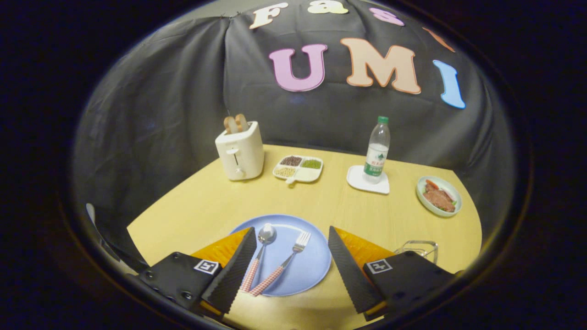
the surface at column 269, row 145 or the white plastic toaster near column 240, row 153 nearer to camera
The white plastic toaster near column 240, row 153
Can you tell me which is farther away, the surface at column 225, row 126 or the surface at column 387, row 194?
The surface at column 225, row 126
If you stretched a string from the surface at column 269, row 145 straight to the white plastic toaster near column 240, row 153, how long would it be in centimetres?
Approx. 35.1 centimetres
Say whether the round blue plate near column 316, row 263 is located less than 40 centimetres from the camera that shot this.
Yes
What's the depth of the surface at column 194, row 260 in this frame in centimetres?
Approx. 6.0 centimetres
